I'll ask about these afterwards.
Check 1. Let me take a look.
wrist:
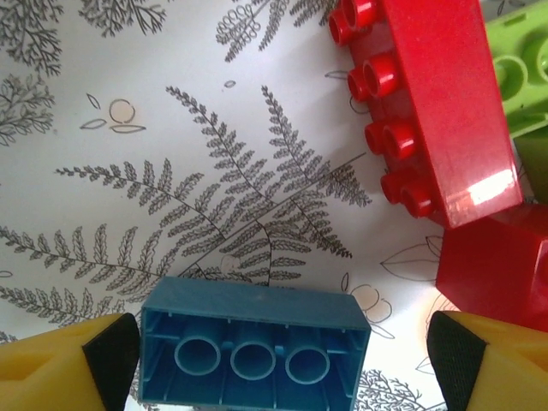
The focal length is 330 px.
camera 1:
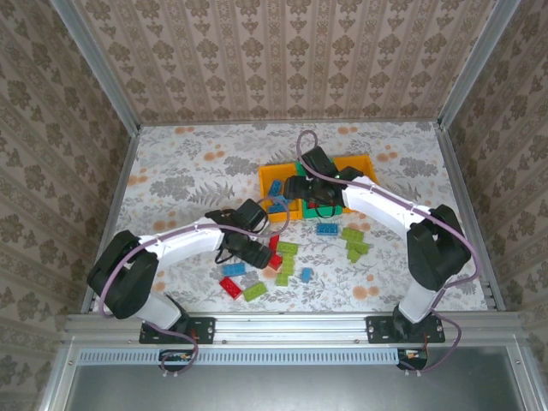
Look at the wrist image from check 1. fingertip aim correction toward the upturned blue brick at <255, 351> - Left: 9 millimetres, down: 16 millimetres
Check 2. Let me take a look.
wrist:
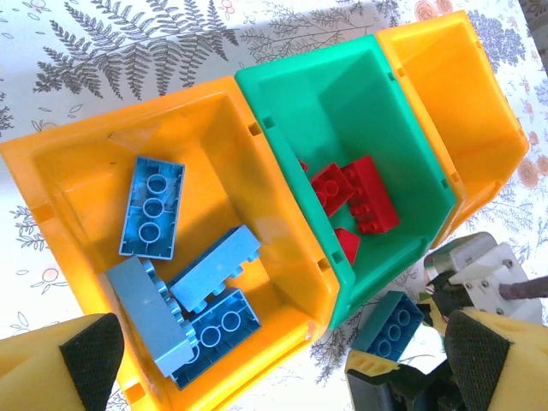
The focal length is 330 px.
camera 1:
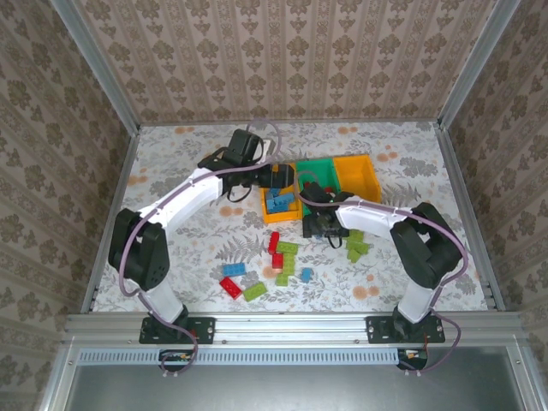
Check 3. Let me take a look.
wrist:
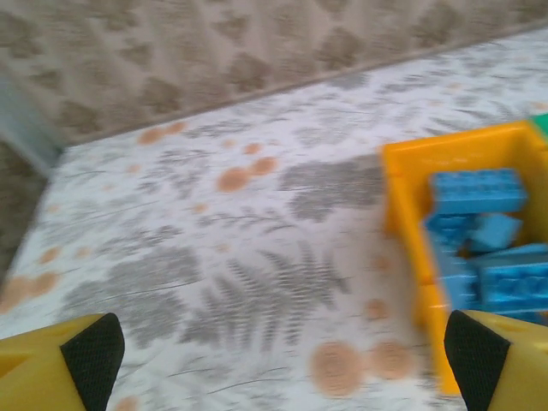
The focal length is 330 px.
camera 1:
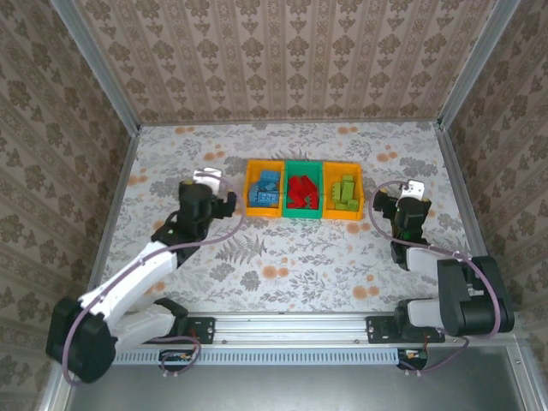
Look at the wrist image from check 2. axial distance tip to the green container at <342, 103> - 224 millimetres
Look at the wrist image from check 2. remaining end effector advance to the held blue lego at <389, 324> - 138 millimetres
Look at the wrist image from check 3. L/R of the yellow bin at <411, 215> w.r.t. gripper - Right
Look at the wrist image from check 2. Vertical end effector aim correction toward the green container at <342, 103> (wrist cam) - Up
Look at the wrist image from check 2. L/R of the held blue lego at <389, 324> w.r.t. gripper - Right
